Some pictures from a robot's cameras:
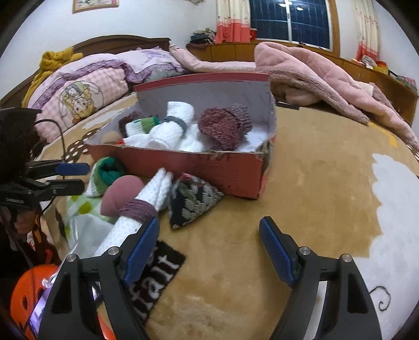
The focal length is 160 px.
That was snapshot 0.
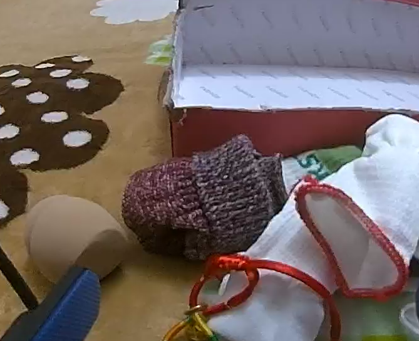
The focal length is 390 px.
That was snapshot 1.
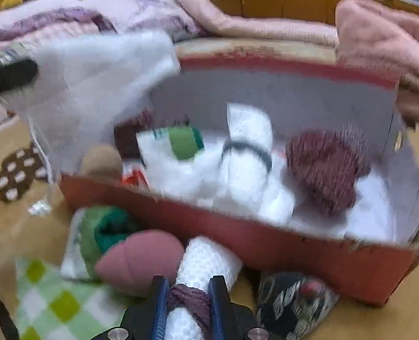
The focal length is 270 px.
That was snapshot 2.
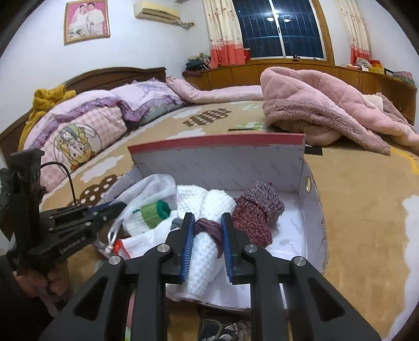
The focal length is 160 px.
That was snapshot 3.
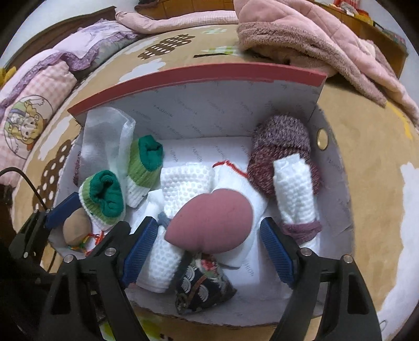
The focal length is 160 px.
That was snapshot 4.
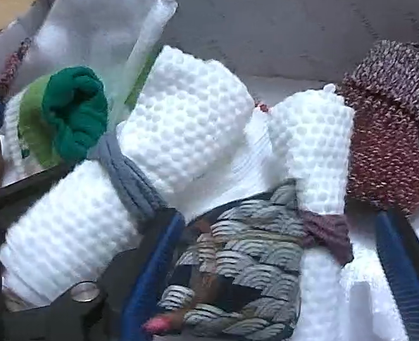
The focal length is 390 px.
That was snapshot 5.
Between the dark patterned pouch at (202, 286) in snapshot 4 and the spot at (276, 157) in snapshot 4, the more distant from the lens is the spot at (276, 157) in snapshot 4.
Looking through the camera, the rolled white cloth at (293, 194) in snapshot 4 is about 0.091 metres away.
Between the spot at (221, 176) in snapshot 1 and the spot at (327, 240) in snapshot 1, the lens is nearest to the spot at (327, 240) in snapshot 1.
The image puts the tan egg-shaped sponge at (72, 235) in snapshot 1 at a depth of 0.147 metres.
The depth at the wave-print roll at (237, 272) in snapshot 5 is 0.095 metres.
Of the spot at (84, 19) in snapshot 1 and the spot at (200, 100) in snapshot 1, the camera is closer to the spot at (200, 100) in snapshot 1.
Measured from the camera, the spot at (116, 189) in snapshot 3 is 0.238 metres away.
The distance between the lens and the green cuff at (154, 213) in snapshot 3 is 0.178 metres.
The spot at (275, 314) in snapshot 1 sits 0.131 metres from the camera.
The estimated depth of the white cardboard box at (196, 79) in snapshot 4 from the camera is 0.108 metres.
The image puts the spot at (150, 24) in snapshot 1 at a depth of 0.458 metres.
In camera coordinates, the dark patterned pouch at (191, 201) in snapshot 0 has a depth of 0.126 metres.
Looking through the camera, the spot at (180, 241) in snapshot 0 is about 0.125 metres away.
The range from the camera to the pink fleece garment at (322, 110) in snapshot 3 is 0.263 metres.
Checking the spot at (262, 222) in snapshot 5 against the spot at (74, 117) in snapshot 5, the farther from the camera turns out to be the spot at (74, 117) in snapshot 5.
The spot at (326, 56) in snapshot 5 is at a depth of 0.190 metres.
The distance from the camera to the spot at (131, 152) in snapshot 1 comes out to 0.242 metres.
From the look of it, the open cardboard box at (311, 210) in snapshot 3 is 0.137 metres from the camera.
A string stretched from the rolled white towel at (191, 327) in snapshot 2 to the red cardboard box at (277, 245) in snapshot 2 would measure 0.059 metres.
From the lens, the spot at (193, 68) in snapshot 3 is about 2.116 metres away.
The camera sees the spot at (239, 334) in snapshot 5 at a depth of 0.095 metres.
